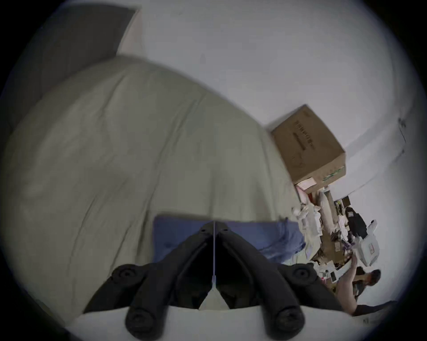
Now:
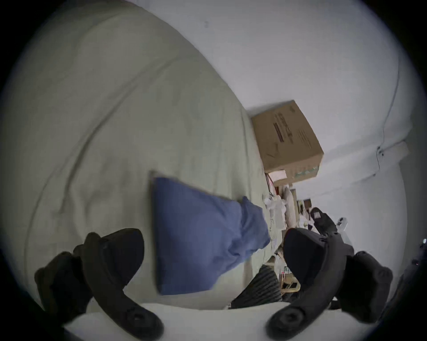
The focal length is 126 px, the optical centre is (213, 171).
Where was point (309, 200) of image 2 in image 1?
[347, 197]
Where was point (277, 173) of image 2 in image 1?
[305, 181]
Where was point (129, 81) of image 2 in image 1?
[161, 151]
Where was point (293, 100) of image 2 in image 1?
[305, 105]
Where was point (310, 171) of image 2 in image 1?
[338, 171]
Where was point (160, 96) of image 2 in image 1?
[186, 156]
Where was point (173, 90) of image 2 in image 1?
[195, 144]
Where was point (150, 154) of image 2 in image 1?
[190, 205]
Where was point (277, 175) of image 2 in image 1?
[306, 184]
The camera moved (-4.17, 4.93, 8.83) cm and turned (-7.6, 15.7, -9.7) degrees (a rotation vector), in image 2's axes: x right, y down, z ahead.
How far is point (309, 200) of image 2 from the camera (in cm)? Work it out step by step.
In image 1: (347, 197)
Lens distortion: too large to triangulate
Estimated depth ≈ 251.6 cm
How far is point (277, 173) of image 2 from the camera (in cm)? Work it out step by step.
In image 1: (305, 181)
Lens distortion: too large to triangulate
Estimated depth ≈ 94.3 cm
